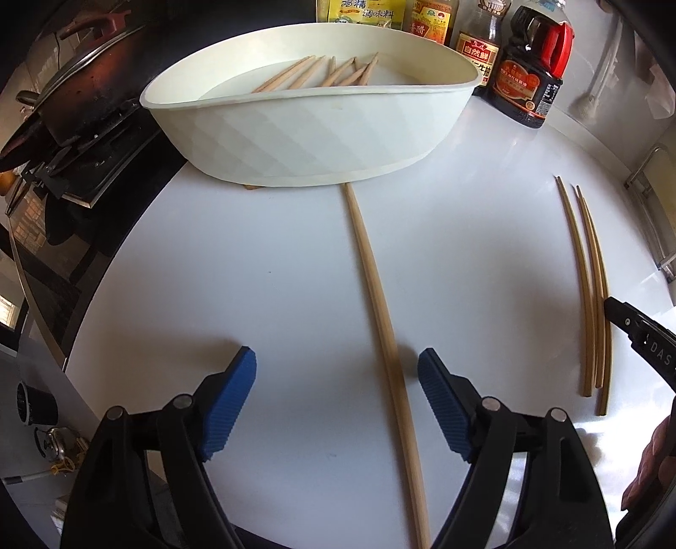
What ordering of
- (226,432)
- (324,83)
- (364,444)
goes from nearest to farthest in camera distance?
(226,432) → (364,444) → (324,83)

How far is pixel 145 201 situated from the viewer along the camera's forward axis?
168mm

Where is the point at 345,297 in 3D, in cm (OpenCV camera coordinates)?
(0.4, 0.8, 13.5)

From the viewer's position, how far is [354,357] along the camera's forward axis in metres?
0.12

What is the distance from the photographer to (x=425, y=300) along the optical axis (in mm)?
135

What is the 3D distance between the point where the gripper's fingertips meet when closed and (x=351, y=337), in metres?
0.01

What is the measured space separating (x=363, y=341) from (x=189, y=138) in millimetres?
150

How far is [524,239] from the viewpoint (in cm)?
15.7

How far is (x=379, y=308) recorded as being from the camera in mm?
131

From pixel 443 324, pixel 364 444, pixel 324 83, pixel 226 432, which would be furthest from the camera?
pixel 324 83

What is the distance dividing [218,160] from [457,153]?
19.6 centimetres

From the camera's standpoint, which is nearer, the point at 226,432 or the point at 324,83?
the point at 226,432

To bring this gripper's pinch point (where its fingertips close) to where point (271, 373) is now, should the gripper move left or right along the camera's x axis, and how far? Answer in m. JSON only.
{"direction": "left", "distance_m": 0.032}

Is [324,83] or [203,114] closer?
[203,114]

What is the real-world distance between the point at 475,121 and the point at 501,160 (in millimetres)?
76

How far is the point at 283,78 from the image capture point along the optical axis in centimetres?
20.5

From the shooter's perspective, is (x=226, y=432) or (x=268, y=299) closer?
(x=226, y=432)

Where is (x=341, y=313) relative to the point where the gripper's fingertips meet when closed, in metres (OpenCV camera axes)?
(0.002, -0.019, 0.001)

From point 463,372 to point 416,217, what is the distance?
0.10 meters

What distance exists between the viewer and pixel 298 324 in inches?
5.08

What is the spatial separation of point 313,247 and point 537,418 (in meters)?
0.14

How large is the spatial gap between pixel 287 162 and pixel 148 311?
4.85 inches

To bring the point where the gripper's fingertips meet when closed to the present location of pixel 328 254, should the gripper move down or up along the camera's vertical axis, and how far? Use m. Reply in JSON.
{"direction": "up", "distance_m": 0.051}

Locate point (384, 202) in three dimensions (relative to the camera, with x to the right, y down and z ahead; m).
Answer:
(0.031, -0.053, 0.164)

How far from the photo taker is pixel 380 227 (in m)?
0.15

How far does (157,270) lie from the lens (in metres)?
0.14

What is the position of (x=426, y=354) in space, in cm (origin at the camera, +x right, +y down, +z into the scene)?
(3.9, 3.1, 10.4)
